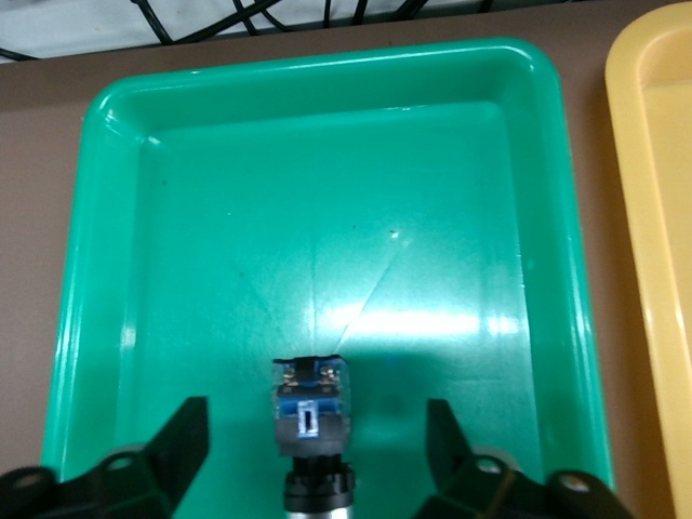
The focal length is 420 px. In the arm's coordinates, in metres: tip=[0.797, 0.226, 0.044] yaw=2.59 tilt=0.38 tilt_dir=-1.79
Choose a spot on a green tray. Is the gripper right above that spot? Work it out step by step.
Green tray: at (369, 208)
Going straight down, the gripper lands at: (325, 411)
Error right in the image ~ 0.019 m
Error up in the image ~ 0.101 m
Image right, in the arm's axes = (cos(yaw), sin(yaw)) = (cos(2.59), sin(2.59)) = (-0.852, 0.524)
Image up, in the arm's axes = (-sin(yaw), cos(yaw)) = (-0.524, -0.852)
Move = error right * image right + error up * image up = 0.019 * (-0.852, 0.524) + 0.101 * (-0.524, -0.852) = (-0.069, -0.076) m
New position = tip + move = (0.797, 0.226) + (-0.069, -0.076) = (0.728, 0.150) m
Distance to move = sqrt((-0.069)**2 + (-0.076)**2) = 0.103 m
Lined up (within 0.02 m)? 0.103 >= 0.02, so no
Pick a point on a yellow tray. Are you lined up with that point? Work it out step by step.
Yellow tray: at (650, 60)
Going straight down, the gripper lands at: (325, 411)
Error right in the image ~ 0.161 m
Error up in the image ~ 0.161 m
Image right, in the arm's axes = (cos(yaw), sin(yaw)) = (cos(2.59), sin(2.59)) = (-0.852, 0.524)
Image up, in the arm's axes = (-sin(yaw), cos(yaw)) = (-0.524, -0.852)
Move = error right * image right + error up * image up = 0.161 * (-0.852, 0.524) + 0.161 * (-0.524, -0.852) = (-0.222, -0.053) m
New position = tip + move = (0.797, 0.226) + (-0.222, -0.053) = (0.575, 0.173) m
Distance to move = sqrt((-0.222)**2 + (-0.053)**2) = 0.228 m
Lined up (within 0.02 m)? 0.228 >= 0.02, so no
